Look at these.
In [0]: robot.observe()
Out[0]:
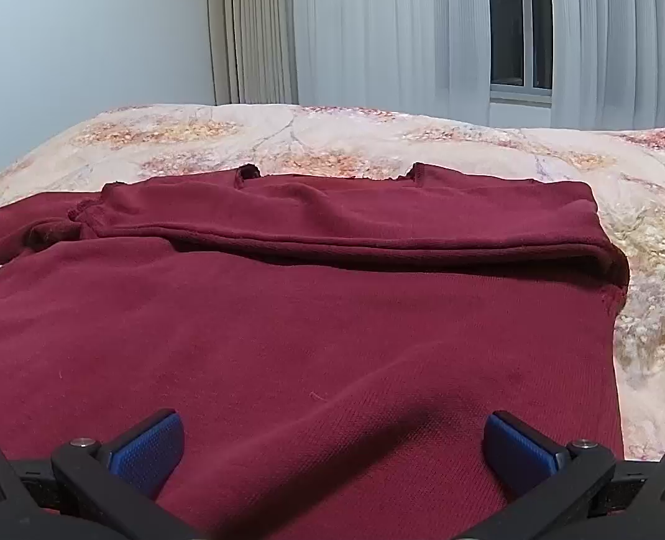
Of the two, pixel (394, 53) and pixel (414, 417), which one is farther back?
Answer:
Pixel (394, 53)
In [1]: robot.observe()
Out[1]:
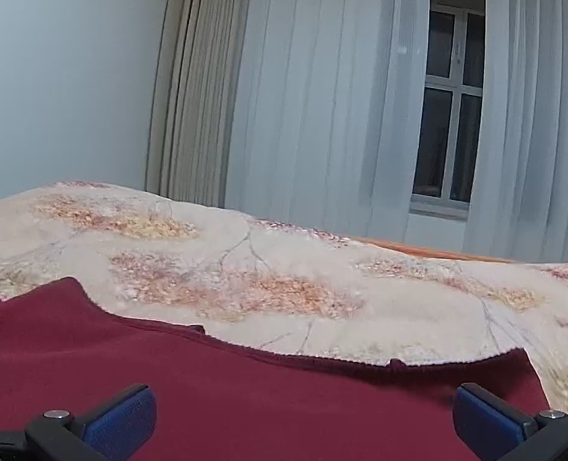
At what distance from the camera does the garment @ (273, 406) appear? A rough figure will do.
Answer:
About 0.3 meters
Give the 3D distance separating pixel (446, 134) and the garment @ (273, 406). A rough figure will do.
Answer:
About 3.4 meters
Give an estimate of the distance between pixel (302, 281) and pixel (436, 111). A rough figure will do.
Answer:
About 3.1 meters
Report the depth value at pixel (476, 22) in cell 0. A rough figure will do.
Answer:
About 2.3 meters
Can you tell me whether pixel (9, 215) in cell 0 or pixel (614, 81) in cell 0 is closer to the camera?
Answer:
Pixel (9, 215) in cell 0
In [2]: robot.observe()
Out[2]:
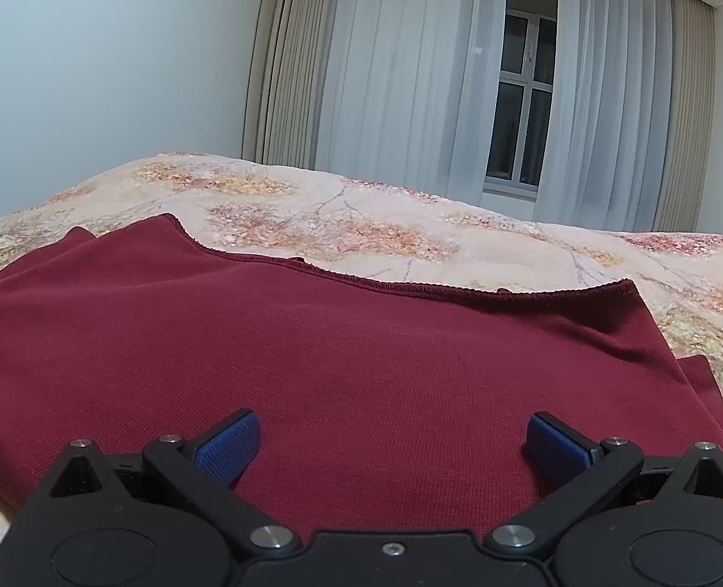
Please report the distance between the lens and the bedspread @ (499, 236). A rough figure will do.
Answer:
About 0.5 meters
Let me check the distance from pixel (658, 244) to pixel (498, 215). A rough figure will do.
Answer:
About 0.4 meters
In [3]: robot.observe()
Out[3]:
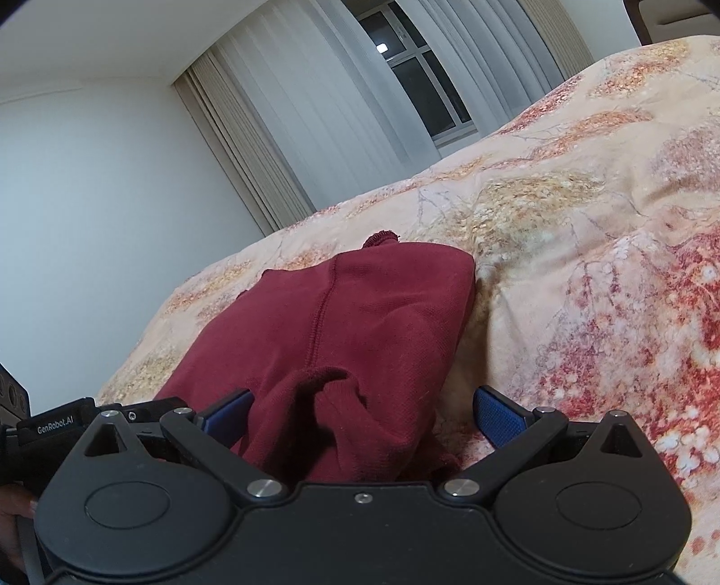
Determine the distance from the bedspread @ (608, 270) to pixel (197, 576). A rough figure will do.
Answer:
About 0.2 meters
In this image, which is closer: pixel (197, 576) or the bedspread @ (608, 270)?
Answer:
Pixel (197, 576)
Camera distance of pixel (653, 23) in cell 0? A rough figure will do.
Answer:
About 1.9 meters
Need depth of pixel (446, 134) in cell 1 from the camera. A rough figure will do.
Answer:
About 3.3 meters
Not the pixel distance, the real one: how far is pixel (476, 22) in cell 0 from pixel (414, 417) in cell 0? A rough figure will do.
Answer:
About 2.7 meters
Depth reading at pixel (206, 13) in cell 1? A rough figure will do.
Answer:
About 2.8 meters
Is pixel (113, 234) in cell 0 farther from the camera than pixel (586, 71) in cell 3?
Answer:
No
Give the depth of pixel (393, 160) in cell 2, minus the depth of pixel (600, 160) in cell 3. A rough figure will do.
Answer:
2.4 meters
